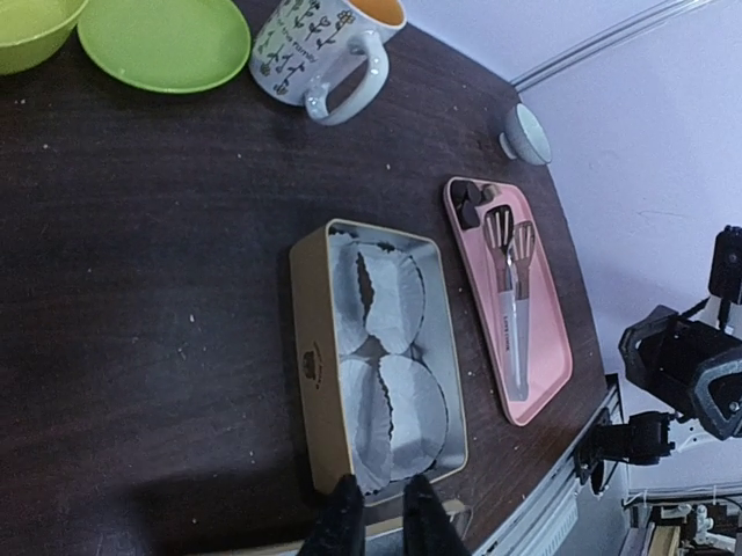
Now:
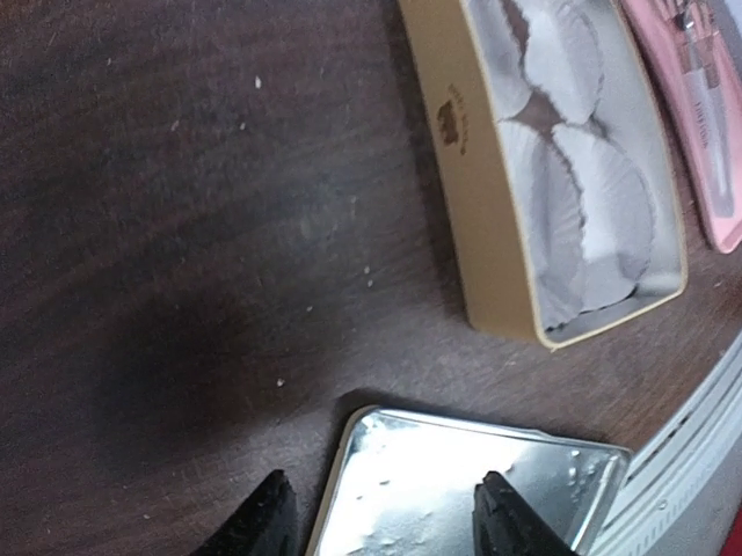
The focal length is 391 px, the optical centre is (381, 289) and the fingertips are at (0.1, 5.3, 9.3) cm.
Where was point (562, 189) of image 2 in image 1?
[381, 405]
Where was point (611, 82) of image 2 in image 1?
[428, 321]
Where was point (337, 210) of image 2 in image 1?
[234, 414]
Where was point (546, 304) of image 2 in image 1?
[365, 477]
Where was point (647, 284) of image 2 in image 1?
[442, 460]
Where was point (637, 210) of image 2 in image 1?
[436, 411]
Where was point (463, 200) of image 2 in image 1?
[314, 414]
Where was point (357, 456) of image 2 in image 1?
out of view
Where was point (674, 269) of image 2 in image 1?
[460, 451]
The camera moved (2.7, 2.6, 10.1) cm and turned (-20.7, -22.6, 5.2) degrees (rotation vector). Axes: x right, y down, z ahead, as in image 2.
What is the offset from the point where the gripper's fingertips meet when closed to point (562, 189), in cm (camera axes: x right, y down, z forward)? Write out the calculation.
In image 1: (381, 405)
Lens distortion: too large to triangulate
Depth by eye ≈ 16.8 cm
Right of the camera ≈ 8.6 cm
Down from the camera ≈ -4.8 cm
Offset = (right, down, depth) - fingertips = (8.6, -4.8, 16.8) - (0.1, 5.3, 9.3) = (8.5, -10.1, 7.5) cm
If I closed now, would that point be between the fingertips? no
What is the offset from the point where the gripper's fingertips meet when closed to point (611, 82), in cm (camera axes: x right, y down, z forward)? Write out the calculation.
In image 1: (428, 321)
Lens distortion: too large to triangulate
Depth by eye ≈ 18.0 cm
Right of the camera ≈ 13.5 cm
Down from the camera ≈ -12.1 cm
Offset = (right, down, depth) - fingertips = (13.5, -12.1, 18.0) - (0.1, 5.3, 9.3) = (13.4, -17.4, 8.7) cm
If I closed now, would that point be between the fingertips? no
